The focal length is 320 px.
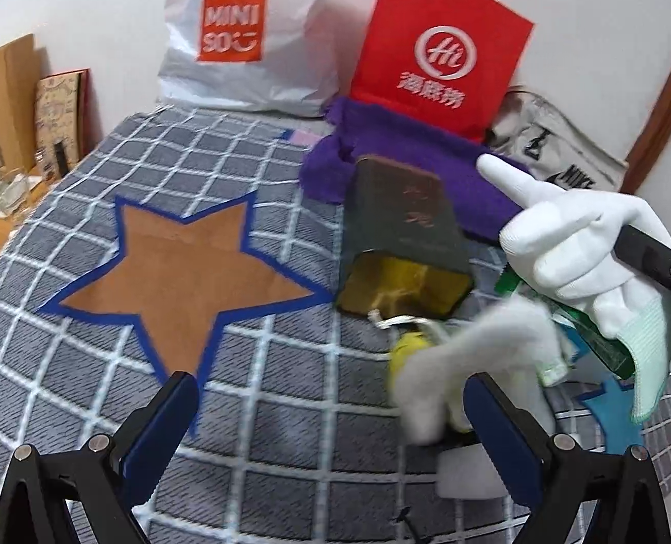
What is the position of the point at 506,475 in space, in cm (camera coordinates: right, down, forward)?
(5.0, 5.8, 6.8)

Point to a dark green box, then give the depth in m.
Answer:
(404, 231), 0.185 m

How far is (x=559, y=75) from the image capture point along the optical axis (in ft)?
1.388

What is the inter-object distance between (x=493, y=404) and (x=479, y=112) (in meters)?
0.469

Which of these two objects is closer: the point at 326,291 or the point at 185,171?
the point at 326,291

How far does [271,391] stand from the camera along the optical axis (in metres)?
0.162

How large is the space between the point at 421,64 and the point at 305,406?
0.446 meters

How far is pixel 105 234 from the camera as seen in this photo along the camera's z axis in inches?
7.63

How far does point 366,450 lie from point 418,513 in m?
0.050

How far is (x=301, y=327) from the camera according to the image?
0.642ft

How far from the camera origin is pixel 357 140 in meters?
0.385

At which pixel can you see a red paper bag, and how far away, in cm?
(440, 56), 35.4 cm

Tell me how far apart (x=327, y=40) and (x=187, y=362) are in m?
0.406

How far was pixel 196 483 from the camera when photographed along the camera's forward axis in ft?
0.388

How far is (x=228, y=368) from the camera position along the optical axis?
16.4 cm

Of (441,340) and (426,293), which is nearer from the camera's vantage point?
(441,340)

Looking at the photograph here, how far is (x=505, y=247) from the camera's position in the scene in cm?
12.6

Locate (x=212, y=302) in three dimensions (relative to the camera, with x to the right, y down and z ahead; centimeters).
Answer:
(-7.8, 1.9, 18.9)

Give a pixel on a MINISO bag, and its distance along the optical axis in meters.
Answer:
(250, 40), 0.284 meters

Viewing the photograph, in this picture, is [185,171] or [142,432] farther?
[185,171]
